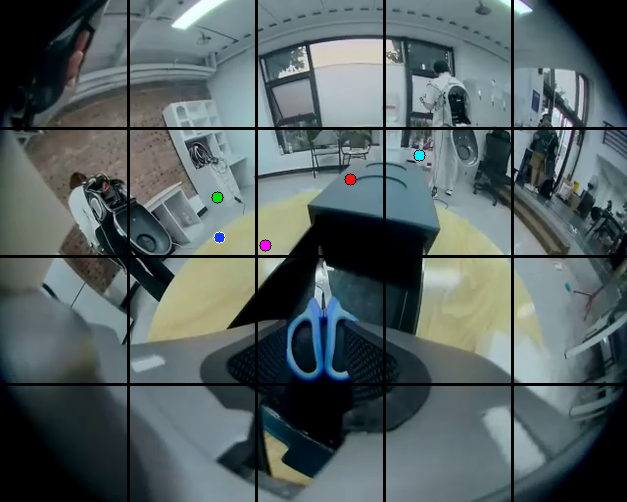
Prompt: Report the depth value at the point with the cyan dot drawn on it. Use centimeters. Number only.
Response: 196.7

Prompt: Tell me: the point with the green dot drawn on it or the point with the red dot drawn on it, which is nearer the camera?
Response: point with the red dot drawn on it

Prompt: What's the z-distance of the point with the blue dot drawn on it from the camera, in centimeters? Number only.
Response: 27.6

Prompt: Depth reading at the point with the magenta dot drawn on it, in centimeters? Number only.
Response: 24.0

